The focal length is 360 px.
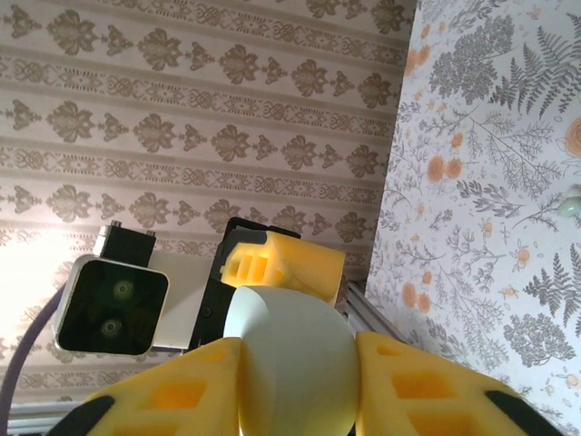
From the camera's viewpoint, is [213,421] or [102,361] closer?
[213,421]

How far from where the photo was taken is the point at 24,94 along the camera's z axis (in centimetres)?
57.5

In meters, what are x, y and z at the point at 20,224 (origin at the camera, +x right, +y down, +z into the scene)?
(-0.480, 0.012, 0.616)

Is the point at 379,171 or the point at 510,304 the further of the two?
the point at 379,171

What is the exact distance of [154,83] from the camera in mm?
618

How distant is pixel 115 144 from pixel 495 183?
1.965 ft

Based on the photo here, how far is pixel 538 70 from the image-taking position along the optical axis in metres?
0.376

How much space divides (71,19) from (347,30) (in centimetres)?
47.6

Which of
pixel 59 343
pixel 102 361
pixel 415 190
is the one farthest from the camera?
pixel 102 361

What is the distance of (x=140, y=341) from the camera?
0.550 feet

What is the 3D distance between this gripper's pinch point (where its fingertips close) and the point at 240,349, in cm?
1.5

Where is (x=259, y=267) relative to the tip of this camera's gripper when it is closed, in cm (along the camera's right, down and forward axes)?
(-1.5, -1.6, 4.9)

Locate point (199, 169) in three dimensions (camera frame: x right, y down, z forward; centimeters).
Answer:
(-17.7, -9.1, 66.8)

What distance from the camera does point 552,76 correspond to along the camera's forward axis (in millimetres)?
361

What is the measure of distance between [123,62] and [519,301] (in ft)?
2.220

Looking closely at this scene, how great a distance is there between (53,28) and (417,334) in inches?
29.72

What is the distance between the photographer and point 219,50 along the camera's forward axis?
630mm

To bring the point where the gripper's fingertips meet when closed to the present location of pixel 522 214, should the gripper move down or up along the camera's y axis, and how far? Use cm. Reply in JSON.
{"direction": "up", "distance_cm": 3.9}

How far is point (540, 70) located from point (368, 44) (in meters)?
0.382

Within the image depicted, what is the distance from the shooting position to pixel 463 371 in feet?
0.230

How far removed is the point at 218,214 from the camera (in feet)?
2.282

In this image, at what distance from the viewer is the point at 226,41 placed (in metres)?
0.630

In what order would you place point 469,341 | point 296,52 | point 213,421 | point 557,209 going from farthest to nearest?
point 296,52 → point 469,341 → point 557,209 → point 213,421

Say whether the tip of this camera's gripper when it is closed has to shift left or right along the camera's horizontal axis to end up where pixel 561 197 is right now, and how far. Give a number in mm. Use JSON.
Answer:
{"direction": "right", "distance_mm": 261}

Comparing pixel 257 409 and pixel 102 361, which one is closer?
pixel 257 409

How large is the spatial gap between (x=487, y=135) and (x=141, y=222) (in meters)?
0.585

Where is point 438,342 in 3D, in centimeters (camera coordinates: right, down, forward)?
(20.4, 17.6, 49.7)
